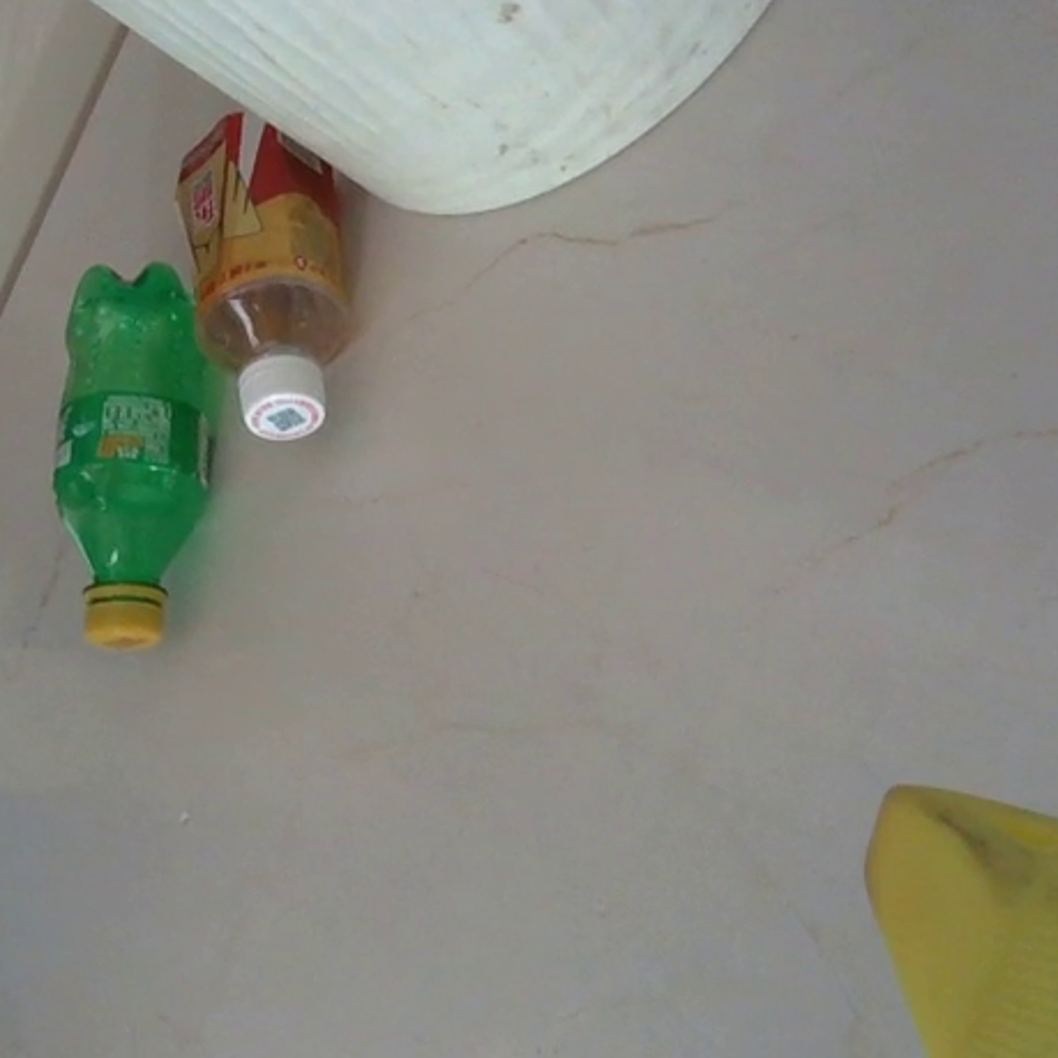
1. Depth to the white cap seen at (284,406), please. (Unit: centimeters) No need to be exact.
32 cm
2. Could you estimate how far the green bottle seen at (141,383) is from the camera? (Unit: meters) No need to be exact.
0.36 m
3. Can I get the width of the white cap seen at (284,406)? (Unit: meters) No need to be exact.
0.03 m
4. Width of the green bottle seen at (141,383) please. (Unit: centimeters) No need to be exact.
6 cm
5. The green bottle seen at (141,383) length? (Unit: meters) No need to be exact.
0.16 m
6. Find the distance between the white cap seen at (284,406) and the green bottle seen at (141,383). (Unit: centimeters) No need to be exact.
8 cm
